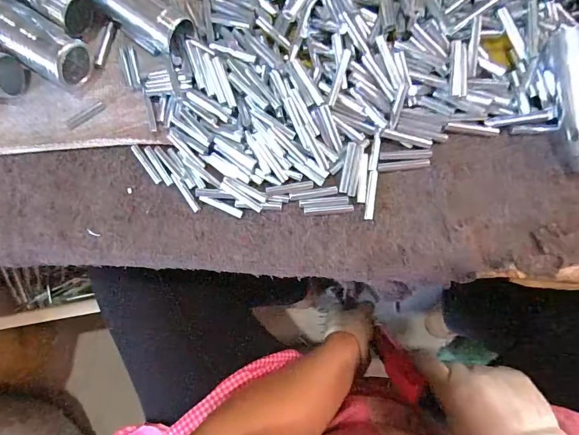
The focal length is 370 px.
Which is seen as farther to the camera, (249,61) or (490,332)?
(490,332)

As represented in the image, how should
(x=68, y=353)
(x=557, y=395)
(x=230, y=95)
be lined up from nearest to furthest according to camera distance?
(x=230, y=95) → (x=557, y=395) → (x=68, y=353)

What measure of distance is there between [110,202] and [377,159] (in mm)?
164

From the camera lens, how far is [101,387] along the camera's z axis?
2.835 ft

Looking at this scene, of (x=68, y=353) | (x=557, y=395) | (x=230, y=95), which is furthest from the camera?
(x=68, y=353)

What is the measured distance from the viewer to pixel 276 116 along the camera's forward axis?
21.5 cm

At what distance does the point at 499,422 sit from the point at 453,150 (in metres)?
0.235

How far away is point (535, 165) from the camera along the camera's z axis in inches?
8.80

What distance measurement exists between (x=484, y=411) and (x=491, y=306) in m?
0.473

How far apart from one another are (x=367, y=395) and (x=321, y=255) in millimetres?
274

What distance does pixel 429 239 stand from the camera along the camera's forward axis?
216mm

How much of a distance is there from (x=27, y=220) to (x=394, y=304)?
707 millimetres

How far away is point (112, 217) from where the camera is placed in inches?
8.73

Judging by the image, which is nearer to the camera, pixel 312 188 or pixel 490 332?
pixel 312 188

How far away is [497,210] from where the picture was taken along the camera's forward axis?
0.219 m

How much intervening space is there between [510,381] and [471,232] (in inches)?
8.04

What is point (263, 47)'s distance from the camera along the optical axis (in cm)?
21.8

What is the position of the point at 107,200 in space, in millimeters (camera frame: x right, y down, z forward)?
(-116, -11, 223)

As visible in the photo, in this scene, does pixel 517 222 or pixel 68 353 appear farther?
pixel 68 353

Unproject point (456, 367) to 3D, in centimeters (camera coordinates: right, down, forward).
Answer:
(15.5, 14.2, 35.4)

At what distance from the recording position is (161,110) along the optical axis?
223 millimetres

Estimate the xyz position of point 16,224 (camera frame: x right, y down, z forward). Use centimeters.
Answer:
(-18.1, 0.4, 22.4)

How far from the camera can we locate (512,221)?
0.219 metres
